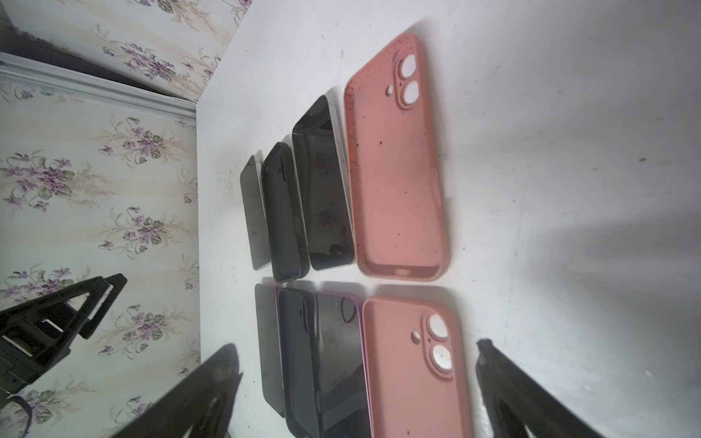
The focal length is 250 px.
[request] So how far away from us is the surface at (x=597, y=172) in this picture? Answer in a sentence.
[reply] Looking through the camera, the surface at (x=597, y=172) is about 10.3 cm away.
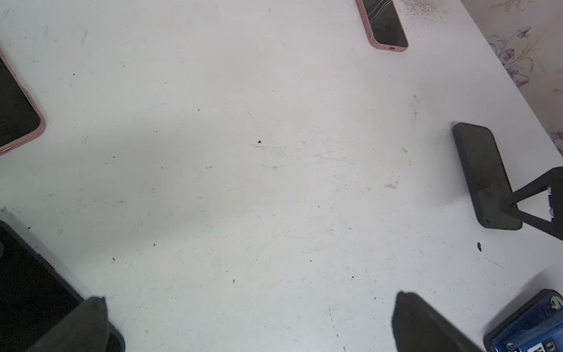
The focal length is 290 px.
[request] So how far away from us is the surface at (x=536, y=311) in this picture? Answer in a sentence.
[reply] Looking through the camera, the surface at (x=536, y=311) is about 41.9 cm away.
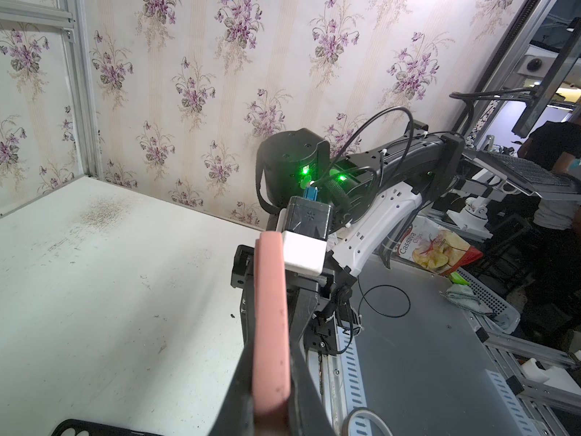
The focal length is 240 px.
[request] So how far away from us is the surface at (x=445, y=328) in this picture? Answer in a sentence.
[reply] Looking through the camera, the surface at (x=445, y=328) is about 68.9 cm away.
